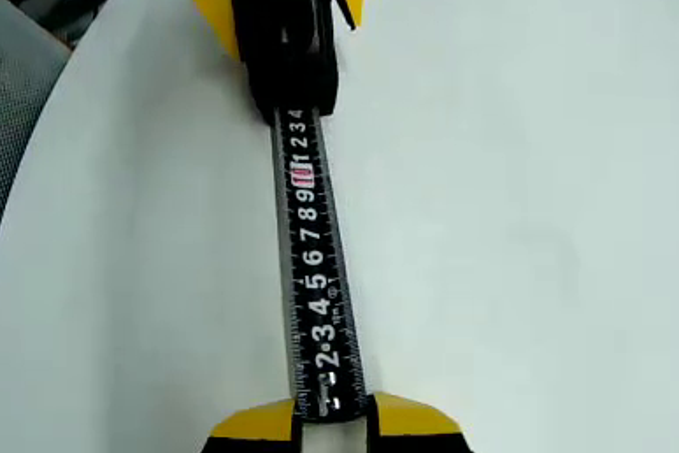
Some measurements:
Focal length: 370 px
What's the actual width across the tape measure at <330, 395>?
2.3 centimeters
What is the distance between the camera and the tape measure at <330, 395>?
11.1 centimeters
